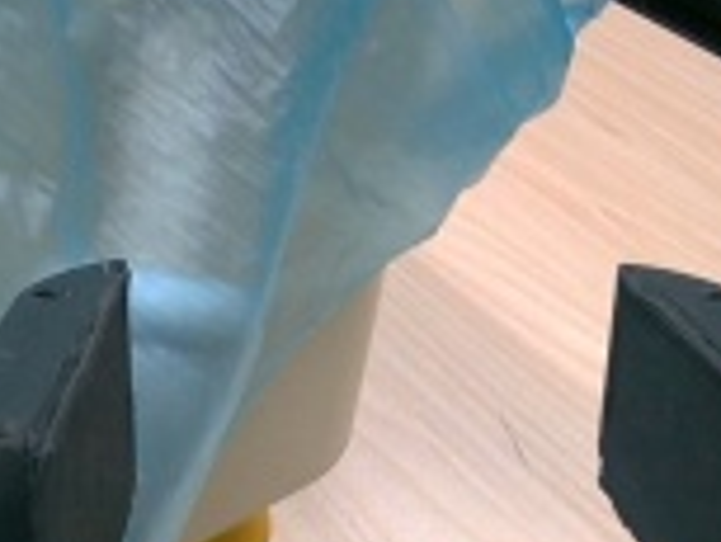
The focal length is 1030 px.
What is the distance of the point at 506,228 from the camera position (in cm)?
47.6

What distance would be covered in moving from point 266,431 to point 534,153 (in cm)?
31.5

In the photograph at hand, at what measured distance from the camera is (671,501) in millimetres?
92

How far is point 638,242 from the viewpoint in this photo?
476 mm

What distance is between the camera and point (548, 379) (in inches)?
16.00

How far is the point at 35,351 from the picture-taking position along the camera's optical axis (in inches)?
3.19

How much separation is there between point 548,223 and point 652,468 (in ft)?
1.285

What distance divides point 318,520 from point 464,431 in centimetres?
6.8

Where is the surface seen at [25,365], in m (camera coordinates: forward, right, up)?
(0.079, -0.027, -0.007)

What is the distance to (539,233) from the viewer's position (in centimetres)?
47.4

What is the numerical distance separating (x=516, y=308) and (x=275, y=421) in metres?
0.209

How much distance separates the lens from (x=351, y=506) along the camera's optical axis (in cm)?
35.2

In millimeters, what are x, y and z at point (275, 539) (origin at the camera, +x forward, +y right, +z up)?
(339, -29, -89)

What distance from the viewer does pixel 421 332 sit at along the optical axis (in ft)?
1.376

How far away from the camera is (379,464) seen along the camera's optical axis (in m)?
0.367

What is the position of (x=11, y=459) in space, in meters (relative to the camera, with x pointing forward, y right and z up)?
(0.068, -0.024, -0.013)
